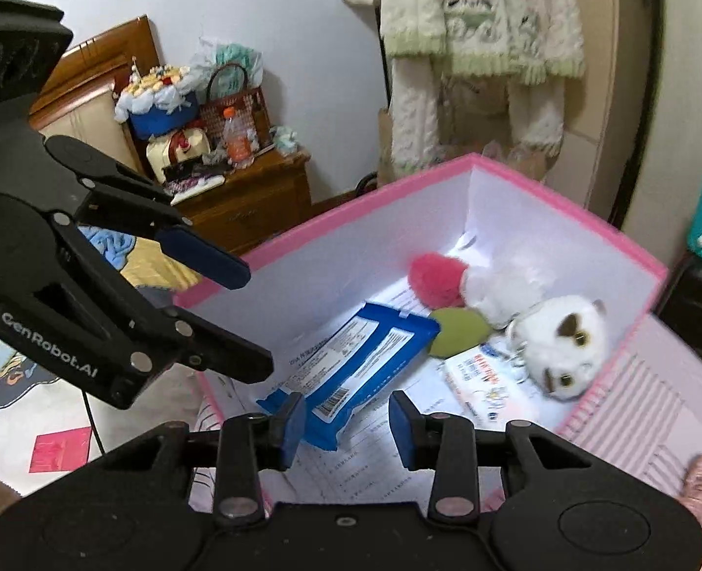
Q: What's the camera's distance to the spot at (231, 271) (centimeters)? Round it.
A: about 20 cm
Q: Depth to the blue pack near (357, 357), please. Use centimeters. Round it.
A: about 27 cm
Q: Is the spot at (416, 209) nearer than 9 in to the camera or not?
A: no
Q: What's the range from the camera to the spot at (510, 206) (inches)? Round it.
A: about 12 in
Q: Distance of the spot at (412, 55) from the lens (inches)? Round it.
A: about 27 in
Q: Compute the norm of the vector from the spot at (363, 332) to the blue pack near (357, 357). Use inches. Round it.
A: about 1 in
